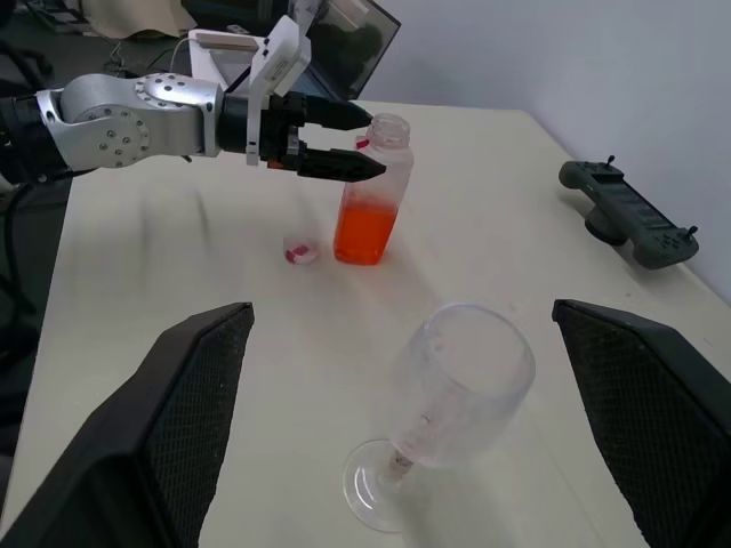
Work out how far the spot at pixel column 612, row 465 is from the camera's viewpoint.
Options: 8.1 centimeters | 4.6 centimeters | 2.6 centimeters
8.1 centimeters
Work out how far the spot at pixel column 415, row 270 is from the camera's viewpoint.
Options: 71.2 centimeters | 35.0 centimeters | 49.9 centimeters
49.9 centimeters
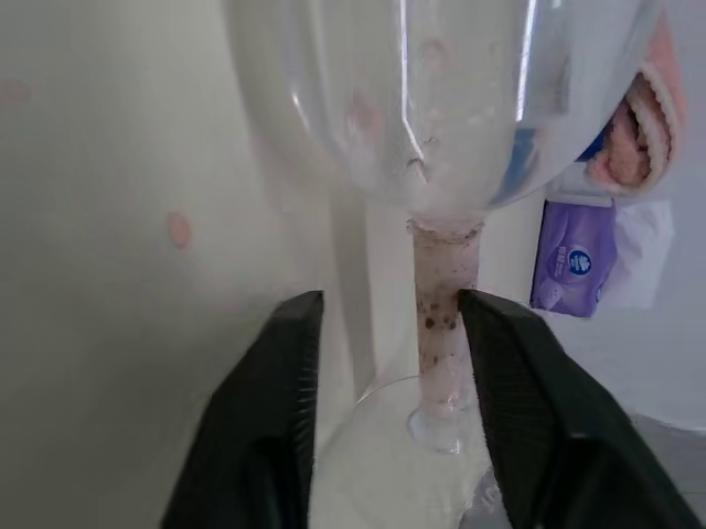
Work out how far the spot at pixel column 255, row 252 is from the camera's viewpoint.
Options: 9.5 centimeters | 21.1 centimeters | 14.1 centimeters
9.5 centimeters
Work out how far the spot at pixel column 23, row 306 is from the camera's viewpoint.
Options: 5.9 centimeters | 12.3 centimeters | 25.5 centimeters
5.9 centimeters
